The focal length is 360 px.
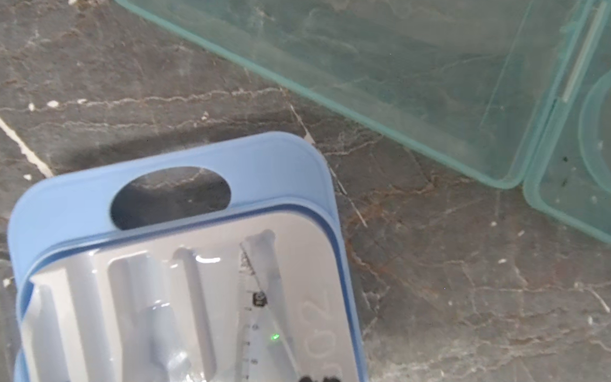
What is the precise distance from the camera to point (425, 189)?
128mm

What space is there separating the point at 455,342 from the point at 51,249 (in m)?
0.14

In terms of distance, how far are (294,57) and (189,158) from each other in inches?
1.88

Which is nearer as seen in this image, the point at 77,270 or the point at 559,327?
the point at 77,270

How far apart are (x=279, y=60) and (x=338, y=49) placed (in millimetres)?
21

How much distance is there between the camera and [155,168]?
0.12 metres

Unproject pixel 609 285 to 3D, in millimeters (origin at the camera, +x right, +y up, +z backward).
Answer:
(114, -33, -130)

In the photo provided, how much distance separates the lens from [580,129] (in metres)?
0.13

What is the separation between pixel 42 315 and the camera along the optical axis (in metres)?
0.11

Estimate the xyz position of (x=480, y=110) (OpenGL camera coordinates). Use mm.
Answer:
(63, 27, -127)

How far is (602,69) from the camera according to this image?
12.6 centimetres

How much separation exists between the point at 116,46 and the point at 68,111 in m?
0.03

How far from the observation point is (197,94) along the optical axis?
0.13m

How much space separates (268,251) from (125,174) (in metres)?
0.05

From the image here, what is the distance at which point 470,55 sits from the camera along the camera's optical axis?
12.6 centimetres

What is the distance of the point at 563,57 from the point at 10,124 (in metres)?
0.19

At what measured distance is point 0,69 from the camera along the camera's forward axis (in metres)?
0.13

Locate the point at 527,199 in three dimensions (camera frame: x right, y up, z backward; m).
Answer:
(0.080, -0.003, -0.126)

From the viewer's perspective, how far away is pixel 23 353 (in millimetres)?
113
